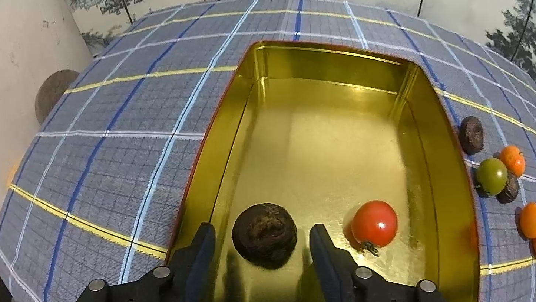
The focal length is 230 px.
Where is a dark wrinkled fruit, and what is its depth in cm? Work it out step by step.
Pixel: (263, 239)
Endpoints: (235, 222), (295, 247)
Apparent size = √((295 − 235)² + (247 − 222)²) = 65 px
True size ≈ 3.9 cm
Depth = focal length × true size ÷ apparent size = 230 × 3.9 ÷ 65 = 13.8 cm
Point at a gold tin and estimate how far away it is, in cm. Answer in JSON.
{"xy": [422, 147], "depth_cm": 16.7}
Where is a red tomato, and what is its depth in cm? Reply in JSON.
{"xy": [374, 223], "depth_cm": 12.2}
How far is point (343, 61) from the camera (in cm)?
19.9
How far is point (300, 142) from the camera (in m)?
0.19
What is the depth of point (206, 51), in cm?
29.7
